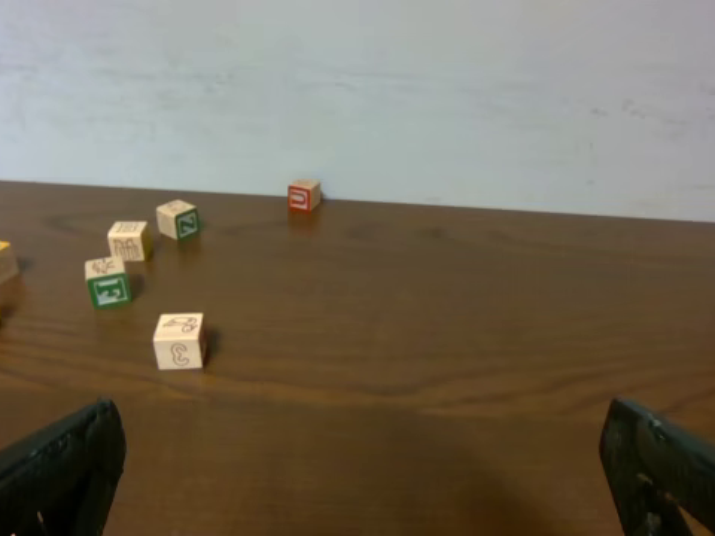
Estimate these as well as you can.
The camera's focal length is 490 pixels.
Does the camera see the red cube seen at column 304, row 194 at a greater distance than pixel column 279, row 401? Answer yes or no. Yes
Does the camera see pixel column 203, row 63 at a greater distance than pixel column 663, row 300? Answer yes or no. Yes
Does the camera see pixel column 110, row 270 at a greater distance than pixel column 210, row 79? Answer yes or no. No
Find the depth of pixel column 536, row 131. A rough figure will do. 57 cm
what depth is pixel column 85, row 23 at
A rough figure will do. 52 cm
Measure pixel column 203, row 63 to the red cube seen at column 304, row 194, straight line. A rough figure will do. 18 cm
